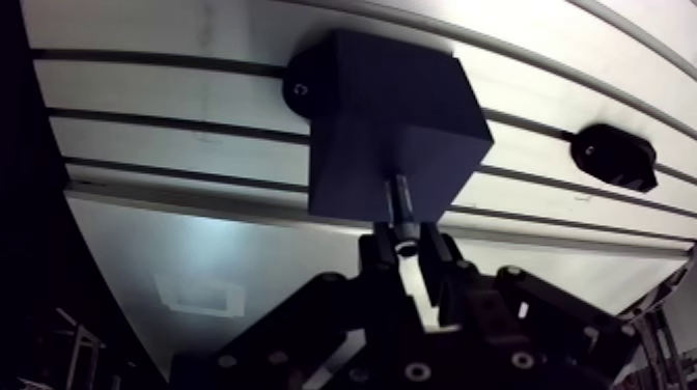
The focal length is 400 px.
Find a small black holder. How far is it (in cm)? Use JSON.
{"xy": [614, 156], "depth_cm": 25.5}
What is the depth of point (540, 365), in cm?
7.7
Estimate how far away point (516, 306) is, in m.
0.122
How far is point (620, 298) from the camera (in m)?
0.499
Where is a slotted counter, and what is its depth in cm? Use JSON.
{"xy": [156, 145], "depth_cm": 26.3}
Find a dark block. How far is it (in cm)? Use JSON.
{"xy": [384, 103], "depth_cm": 17.0}
